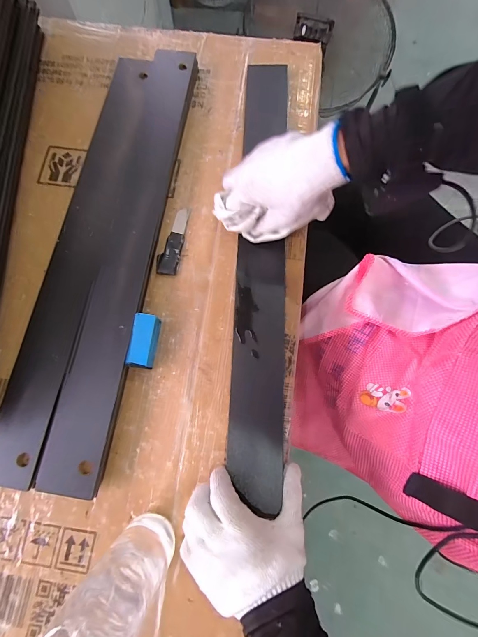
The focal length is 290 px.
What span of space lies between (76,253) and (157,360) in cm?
17.8

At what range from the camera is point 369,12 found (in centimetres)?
103.2

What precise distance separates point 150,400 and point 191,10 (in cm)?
214.2

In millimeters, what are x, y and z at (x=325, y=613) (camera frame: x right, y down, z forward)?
(259, 882, 867)

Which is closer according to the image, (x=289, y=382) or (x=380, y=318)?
(x=289, y=382)

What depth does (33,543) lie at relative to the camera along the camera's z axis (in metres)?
0.304

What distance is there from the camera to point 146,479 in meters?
0.320

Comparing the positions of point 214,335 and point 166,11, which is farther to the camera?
point 166,11

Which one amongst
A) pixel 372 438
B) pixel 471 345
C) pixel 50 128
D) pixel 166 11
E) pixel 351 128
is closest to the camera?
pixel 351 128

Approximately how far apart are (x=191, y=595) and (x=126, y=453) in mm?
153

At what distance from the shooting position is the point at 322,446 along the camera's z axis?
0.503 meters

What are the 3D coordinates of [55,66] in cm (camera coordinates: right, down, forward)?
(-28.1, -38.6, 44.4)

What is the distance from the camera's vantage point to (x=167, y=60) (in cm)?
42.8

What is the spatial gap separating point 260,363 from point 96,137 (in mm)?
404

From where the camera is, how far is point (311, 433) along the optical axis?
0.510 metres

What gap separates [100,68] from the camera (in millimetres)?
447

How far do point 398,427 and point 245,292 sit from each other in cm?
25.5

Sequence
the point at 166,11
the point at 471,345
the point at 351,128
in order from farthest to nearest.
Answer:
the point at 166,11 > the point at 471,345 > the point at 351,128

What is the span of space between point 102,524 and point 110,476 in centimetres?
4.7

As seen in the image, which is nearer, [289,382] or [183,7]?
[289,382]

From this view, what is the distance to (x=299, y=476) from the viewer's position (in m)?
0.307

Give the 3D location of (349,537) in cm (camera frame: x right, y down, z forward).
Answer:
(36.6, 72.5, 96.1)

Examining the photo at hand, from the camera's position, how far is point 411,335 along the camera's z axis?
0.398m
